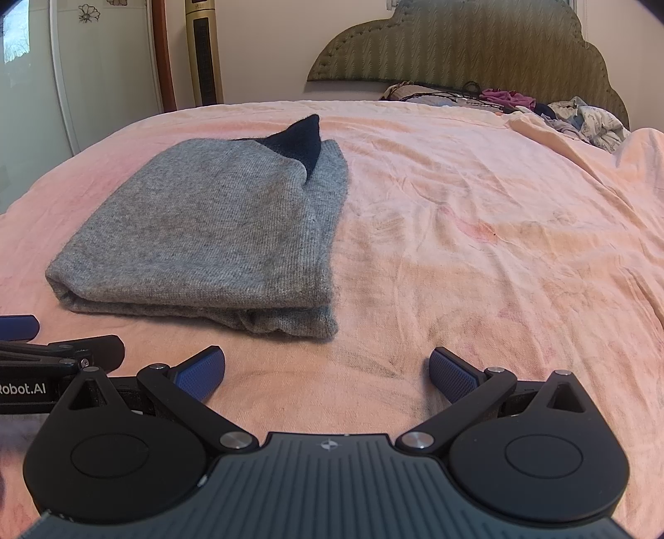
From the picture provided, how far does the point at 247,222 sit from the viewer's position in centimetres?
19.0

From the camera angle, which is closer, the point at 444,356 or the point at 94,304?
the point at 444,356

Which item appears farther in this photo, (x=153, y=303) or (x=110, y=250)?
(x=110, y=250)

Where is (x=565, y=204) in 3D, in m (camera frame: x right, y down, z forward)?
(0.278, -0.089, 0.278)

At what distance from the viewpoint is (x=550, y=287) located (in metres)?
0.179

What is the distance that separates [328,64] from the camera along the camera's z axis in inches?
47.40

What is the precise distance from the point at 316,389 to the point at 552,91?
1962 millimetres

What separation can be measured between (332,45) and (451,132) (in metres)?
1.102

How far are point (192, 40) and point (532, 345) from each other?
151.3 cm

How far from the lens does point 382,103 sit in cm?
64.0

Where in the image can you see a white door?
(83, 75)

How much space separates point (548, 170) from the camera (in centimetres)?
35.7

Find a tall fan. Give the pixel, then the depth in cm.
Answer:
(203, 54), 99.4 cm

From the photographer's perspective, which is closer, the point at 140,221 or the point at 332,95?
the point at 140,221

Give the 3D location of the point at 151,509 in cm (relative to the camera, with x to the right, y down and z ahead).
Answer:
(-3.1, 4.0, 3.7)

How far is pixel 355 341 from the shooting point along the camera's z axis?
0.158 meters

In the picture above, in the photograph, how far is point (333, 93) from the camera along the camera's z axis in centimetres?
132.9

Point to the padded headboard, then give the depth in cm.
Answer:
(457, 46), 108.7 cm

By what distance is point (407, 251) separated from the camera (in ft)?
0.685

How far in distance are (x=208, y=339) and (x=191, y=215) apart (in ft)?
0.289
